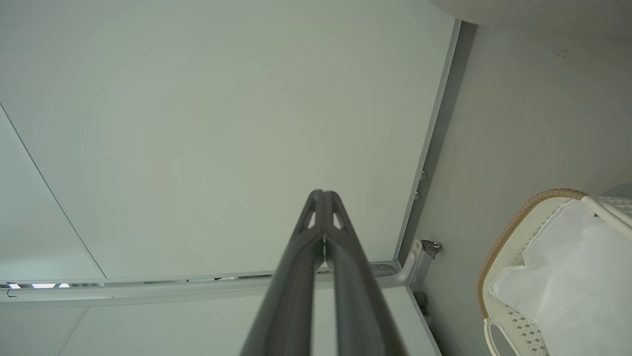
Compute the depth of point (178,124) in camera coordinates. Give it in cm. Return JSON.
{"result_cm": 65.0}
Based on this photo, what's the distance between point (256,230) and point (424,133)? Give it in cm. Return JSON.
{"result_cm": 64.0}
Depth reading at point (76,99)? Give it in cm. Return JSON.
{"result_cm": 58.9}
